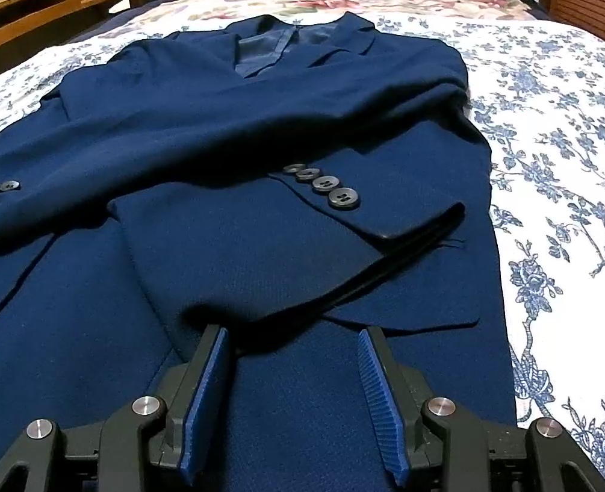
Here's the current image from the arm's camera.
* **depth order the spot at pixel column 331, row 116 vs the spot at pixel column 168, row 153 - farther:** the spot at pixel column 331, row 116
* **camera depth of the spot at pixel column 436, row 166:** 0.191 m
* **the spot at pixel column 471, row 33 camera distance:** 0.485 m
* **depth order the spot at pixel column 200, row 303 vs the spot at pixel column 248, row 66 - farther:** the spot at pixel column 248, row 66
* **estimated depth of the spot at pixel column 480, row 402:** 0.095 m
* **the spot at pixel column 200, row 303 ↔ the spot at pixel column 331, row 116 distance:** 0.131 m
